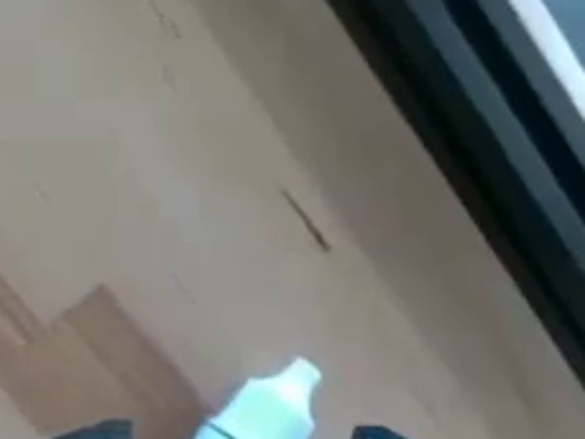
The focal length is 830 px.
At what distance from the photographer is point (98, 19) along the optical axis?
0.15 metres

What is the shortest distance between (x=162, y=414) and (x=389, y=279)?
2.09 inches

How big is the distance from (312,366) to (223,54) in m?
0.06

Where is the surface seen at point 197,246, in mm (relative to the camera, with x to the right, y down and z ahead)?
(-18, 5, 154)

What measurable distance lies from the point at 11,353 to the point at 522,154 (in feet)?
0.34

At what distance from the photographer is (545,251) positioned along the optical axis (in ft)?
0.57

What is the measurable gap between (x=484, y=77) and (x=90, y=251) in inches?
3.15

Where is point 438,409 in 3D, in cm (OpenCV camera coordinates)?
(2.9, 3.9, 16.9)

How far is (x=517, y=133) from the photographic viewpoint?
6.54 inches

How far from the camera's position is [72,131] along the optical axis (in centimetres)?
14.8

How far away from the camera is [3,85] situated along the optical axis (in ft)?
0.47

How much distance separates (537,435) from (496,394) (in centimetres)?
1.3

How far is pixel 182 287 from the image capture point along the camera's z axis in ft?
0.50

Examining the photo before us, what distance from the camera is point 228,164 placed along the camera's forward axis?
159 millimetres

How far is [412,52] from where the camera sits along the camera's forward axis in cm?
17.0

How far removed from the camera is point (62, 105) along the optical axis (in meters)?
0.15

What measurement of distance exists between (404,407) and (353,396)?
1.1cm

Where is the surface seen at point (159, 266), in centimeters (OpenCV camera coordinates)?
(-2.5, 0.9, 15.1)
